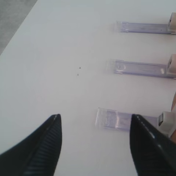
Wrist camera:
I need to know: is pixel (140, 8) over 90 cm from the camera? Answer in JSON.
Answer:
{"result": false}
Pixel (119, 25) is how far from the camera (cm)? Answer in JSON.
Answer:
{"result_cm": 47.3}
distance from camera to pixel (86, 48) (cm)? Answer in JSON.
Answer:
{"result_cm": 43.9}
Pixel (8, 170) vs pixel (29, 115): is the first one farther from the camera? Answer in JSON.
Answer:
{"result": false}
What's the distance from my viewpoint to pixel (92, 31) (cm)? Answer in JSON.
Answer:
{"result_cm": 47.3}
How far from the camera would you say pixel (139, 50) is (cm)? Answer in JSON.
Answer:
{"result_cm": 41.6}
